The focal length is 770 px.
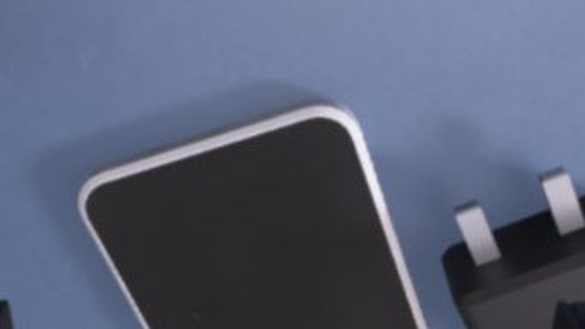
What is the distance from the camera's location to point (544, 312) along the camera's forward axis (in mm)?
190

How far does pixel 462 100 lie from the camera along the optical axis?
191mm

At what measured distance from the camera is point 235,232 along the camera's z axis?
0.20 m

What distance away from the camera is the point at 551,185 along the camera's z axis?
0.609 ft

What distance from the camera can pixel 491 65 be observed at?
0.612 feet

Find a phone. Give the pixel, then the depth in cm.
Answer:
[277, 292], 20.9 cm

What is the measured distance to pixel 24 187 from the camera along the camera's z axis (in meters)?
0.20

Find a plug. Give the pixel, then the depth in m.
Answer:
(541, 275), 0.186 m

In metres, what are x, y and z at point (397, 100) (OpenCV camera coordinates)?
(0.026, -0.016, 0.191)

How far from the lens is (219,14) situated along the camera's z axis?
7.09 inches

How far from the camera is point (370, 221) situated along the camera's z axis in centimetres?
19.8
